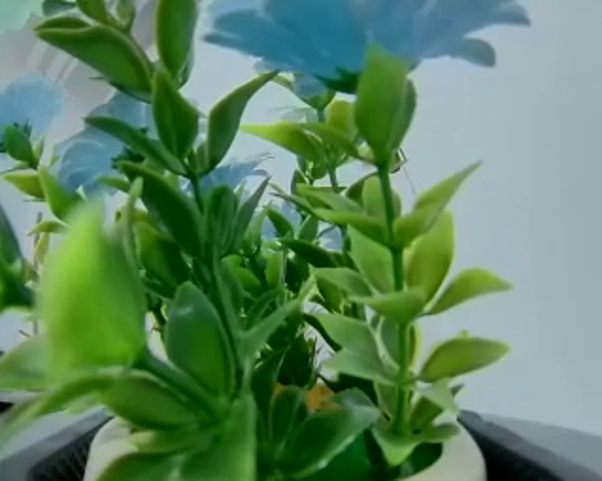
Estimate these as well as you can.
(1) Is the distance from the camera to pixel (531, 327) greater than the distance to pixel (470, 183)?
a: No
b: Yes
Solution: a
(2) Check whether the distance from the camera to pixel (499, 217) exceeds 690 millimetres.
a: No
b: Yes
Solution: a
(3) Tell me the depth offset from pixel (531, 300) to pixel (200, 68).
a: 587 millimetres
b: 68 millimetres
c: 287 millimetres
d: 140 millimetres
Solution: a
(4) How much farther from the viewer is pixel (216, 57) than pixel (525, 200)?
a: 819 millimetres
b: 519 millimetres
c: 329 millimetres
Solution: b
(5) Checking: how far is pixel (499, 217) from pixel (470, 183)?
a: 69 millimetres
b: 38 millimetres
Solution: a
(6) Report the point-to-point distance between pixel (525, 200) and pixel (531, 300).
a: 144 millimetres
b: 1319 millimetres
c: 631 millimetres
d: 302 millimetres
Solution: a
